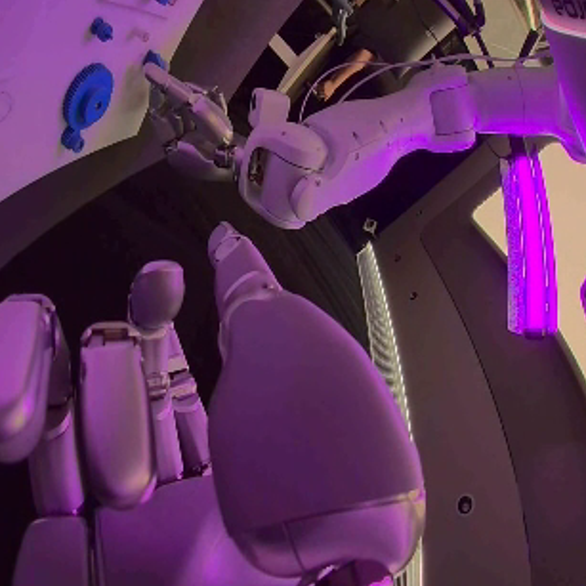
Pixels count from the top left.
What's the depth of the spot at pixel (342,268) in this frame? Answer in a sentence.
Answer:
From the lens, the spot at pixel (342,268) is about 257 cm away.
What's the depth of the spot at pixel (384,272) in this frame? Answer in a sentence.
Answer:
From the lens, the spot at pixel (384,272) is about 264 cm away.
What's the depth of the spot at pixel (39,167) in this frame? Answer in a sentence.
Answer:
From the lens, the spot at pixel (39,167) is about 16 cm away.
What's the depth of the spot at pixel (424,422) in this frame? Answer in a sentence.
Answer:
From the lens, the spot at pixel (424,422) is about 141 cm away.
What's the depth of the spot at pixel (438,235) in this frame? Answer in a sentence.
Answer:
From the lens, the spot at pixel (438,235) is about 236 cm away.
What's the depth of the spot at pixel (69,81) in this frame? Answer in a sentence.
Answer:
From the lens, the spot at pixel (69,81) is about 14 cm away.
